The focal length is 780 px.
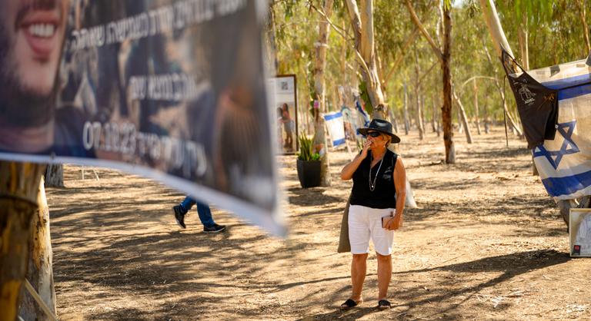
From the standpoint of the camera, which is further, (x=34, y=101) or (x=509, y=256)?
(x=509, y=256)

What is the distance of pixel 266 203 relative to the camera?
1.80m

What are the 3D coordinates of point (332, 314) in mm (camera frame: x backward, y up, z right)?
(-6051, -1195, 283)

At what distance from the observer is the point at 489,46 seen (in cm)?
4962

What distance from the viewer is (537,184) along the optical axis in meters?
15.9

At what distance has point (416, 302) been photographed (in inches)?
248

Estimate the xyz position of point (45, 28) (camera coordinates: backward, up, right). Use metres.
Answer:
(-2.71, 0.46, -0.86)

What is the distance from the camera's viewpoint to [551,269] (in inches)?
285

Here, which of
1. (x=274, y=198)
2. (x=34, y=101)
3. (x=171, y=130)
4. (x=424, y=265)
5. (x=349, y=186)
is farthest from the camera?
(x=349, y=186)

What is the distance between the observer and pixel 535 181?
16.5 meters

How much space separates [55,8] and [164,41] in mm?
668

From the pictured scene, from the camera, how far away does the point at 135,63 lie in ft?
7.96

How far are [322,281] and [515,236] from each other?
120 inches

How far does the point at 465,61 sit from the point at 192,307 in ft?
136

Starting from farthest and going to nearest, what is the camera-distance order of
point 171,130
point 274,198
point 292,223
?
point 292,223 > point 171,130 > point 274,198

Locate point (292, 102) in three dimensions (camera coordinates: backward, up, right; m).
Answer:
(-17.69, 1.32, -0.08)

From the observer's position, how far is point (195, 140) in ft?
6.83

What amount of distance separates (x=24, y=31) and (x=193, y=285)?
15.8ft

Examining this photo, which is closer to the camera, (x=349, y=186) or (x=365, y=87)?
(x=365, y=87)

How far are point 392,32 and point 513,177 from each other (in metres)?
12.1

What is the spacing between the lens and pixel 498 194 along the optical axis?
14.4 m

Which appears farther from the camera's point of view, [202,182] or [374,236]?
[374,236]

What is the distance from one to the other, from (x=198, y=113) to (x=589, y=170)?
6.61 meters
